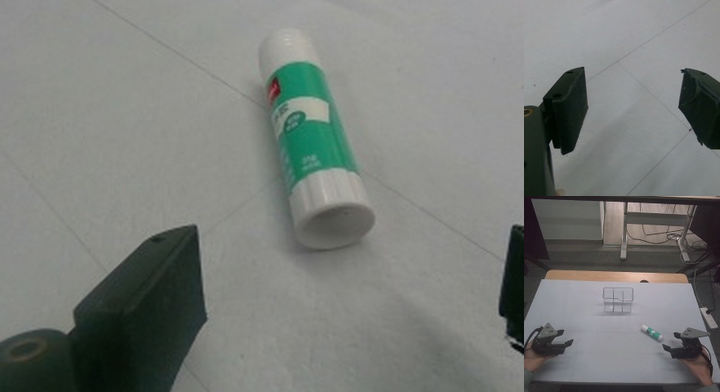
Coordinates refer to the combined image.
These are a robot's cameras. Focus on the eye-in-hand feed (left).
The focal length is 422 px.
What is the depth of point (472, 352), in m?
0.126
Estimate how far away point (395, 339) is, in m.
0.129
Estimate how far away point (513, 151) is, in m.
0.168
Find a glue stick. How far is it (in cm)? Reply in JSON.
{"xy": [312, 142], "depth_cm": 14.0}
